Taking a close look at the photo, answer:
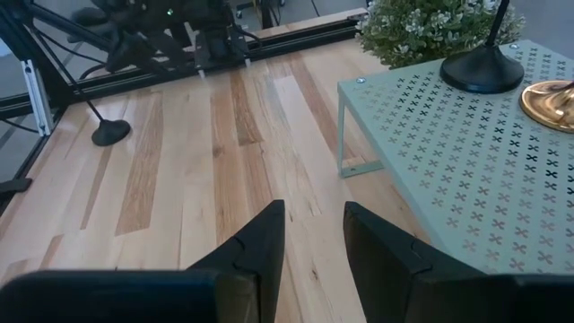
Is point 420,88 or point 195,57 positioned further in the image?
point 195,57

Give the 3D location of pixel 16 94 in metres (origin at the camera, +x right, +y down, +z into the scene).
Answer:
(-0.595, -0.151, 0.635)

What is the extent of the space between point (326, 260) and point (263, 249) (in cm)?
26.0

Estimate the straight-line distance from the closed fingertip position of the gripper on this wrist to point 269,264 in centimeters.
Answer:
4.1

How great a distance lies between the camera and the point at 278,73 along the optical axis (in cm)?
60.5

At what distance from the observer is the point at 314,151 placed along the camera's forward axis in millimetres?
428

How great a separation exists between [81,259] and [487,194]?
0.422 metres

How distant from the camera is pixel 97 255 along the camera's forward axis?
1.145 feet

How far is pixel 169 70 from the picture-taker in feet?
2.083

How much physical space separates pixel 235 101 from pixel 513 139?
17.29 inches

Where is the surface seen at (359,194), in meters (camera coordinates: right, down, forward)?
(0.090, 0.038, 0.363)

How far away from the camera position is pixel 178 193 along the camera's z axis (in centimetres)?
40.4

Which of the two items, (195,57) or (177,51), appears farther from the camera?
(195,57)

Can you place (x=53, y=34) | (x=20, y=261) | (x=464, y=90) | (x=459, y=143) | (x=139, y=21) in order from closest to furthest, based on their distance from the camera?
1. (x=459, y=143)
2. (x=464, y=90)
3. (x=20, y=261)
4. (x=139, y=21)
5. (x=53, y=34)

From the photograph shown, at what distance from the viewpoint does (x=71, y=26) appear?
542 millimetres

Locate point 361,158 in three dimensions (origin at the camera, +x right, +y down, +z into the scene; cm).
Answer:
(10.3, -0.7, 40.3)

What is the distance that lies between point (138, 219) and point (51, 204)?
15.5 centimetres

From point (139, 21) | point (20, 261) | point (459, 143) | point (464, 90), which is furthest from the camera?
point (139, 21)

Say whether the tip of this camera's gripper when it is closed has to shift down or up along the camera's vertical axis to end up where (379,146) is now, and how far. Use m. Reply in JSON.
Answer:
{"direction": "up", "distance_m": 0.032}

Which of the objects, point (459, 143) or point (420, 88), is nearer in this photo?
point (459, 143)

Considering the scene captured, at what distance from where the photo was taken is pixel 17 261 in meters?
0.357

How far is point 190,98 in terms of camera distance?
580 millimetres

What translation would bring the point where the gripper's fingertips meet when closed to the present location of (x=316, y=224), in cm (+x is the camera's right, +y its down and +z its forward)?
(2.3, 5.3, 23.2)

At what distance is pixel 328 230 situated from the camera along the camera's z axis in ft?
1.095

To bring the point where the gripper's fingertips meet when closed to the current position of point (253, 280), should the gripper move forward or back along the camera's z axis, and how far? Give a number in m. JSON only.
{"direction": "back", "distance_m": 0.052}

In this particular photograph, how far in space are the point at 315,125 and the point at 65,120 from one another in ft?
1.656

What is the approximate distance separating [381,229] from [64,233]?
444 mm
